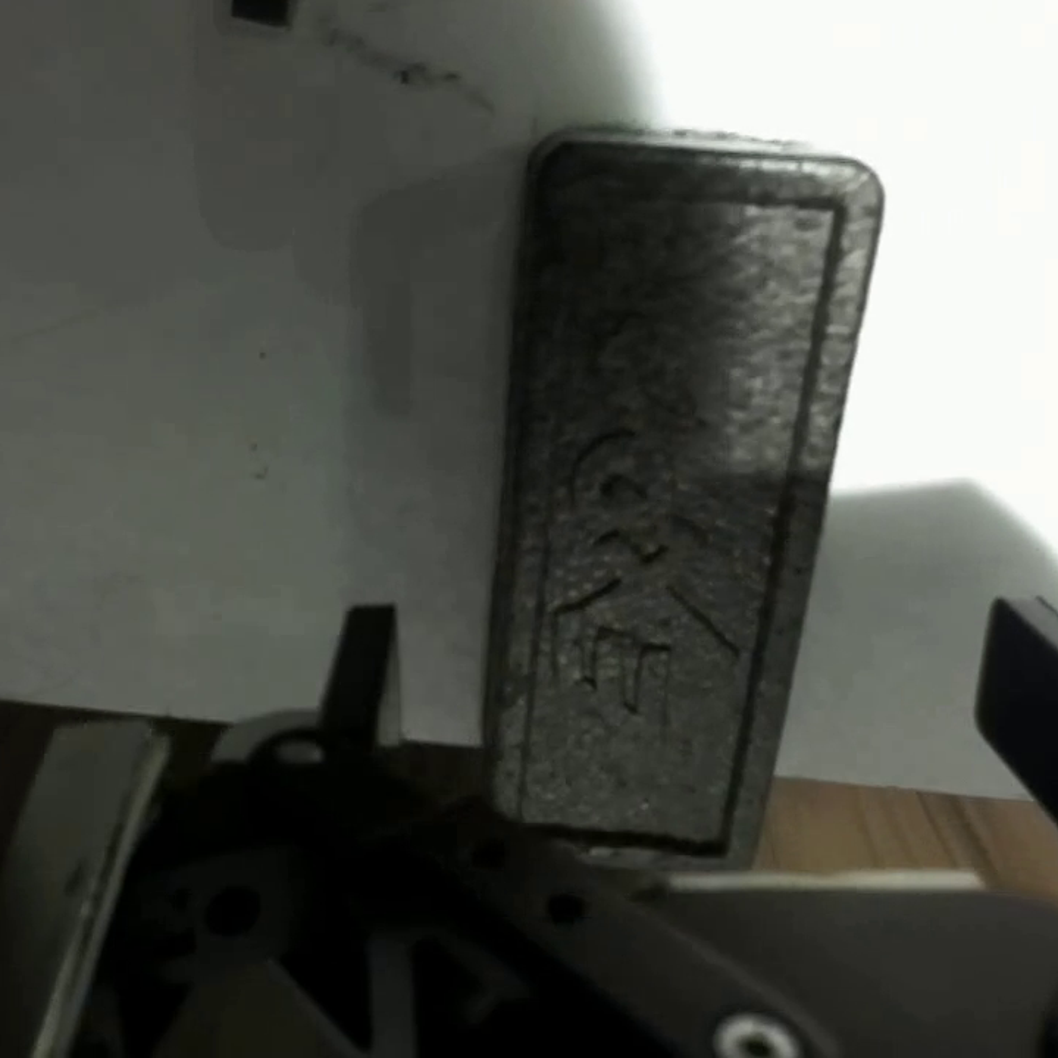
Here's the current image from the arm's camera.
Q1. What length does the dark grey eraser block at (666,443) have? I need it in centimeters. No need to be exact.
A1. 13 cm

Q2. i wonder if the dark grey eraser block at (666,443) is wider than 2.8 cm
Write 1 for yes and 0 for no.
A2. 1

Q3. From the camera, how far is the dark grey eraser block at (666,443)? I need it in centimeters. No need to be exact.
A3. 18 cm

